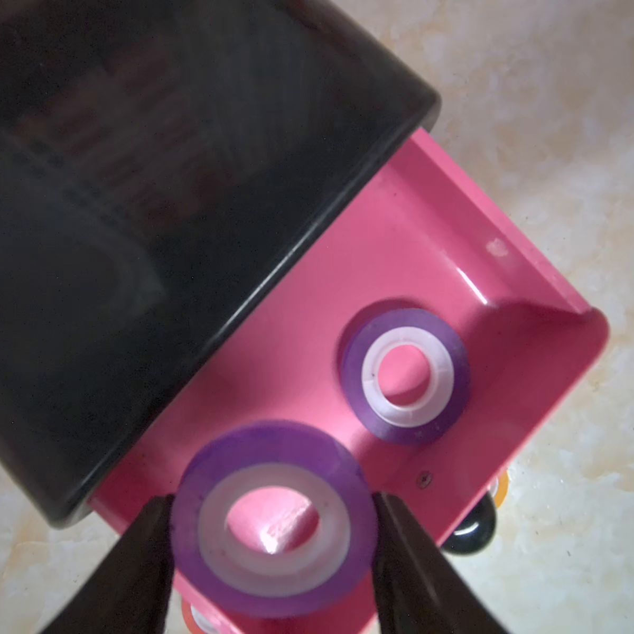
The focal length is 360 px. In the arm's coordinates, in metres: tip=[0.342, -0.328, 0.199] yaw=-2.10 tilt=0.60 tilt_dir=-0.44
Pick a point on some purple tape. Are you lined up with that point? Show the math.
Purple tape: at (271, 441)
Where the gripper would land, going straight down: (269, 514)
Offset right in the image ≈ 0.002 m
Offset up in the image ≈ 0.021 m
Image right, in the arm's axes = (cos(yaw), sin(yaw)) = (cos(-2.10), sin(-2.10)) = (-0.505, -0.863)
Image up, in the arm's axes = (-sin(yaw), cos(yaw)) = (0.863, -0.505)
Move = offset right × image right + offset up × image up = 0.002 × (-0.505, -0.863) + 0.021 × (0.863, -0.505) = (0.017, -0.012) m
New position = tip + move = (0.342, -0.328) + (0.017, -0.012) = (0.359, -0.340) m
Length of the move = √(0.017² + (-0.012)²) = 0.021 m
Lined up (within 0.02 m)? 0.021 ≥ 0.02, so no
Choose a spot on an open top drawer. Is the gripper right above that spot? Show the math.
Open top drawer: at (390, 246)
Where the gripper would land, going straight down: (269, 514)
Offset right in the image ≈ 0.050 m
Offset up in the image ≈ 0.085 m
Image right, in the arm's axes = (cos(yaw), sin(yaw)) = (cos(-2.10), sin(-2.10)) = (-0.505, -0.863)
Image up, in the arm's axes = (-sin(yaw), cos(yaw)) = (0.863, -0.505)
Move = offset right × image right + offset up × image up = 0.050 × (-0.505, -0.863) + 0.085 × (0.863, -0.505) = (0.048, -0.086) m
New position = tip + move = (0.342, -0.328) + (0.048, -0.086) = (0.390, -0.414) m
Length of the move = √(0.048² + (-0.086)²) = 0.098 m
Lined up (within 0.02 m)? 0.098 ≥ 0.02, so no
